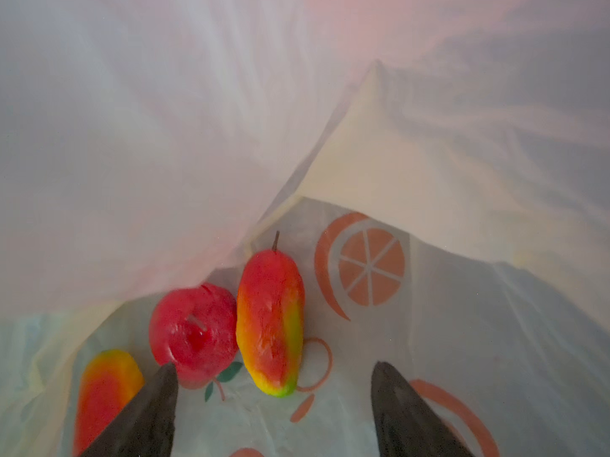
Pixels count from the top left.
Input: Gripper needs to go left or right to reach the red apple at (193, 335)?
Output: Hmm, left.
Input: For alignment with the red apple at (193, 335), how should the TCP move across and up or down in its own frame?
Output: Shift 5.5 cm left and 7.0 cm down.
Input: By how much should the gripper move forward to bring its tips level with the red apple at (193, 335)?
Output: Approx. 7.7 cm.
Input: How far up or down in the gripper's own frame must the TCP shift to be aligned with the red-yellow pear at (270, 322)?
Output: Shift 5.1 cm down.
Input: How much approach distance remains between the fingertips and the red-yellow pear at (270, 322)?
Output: I'd say 7.0 cm.
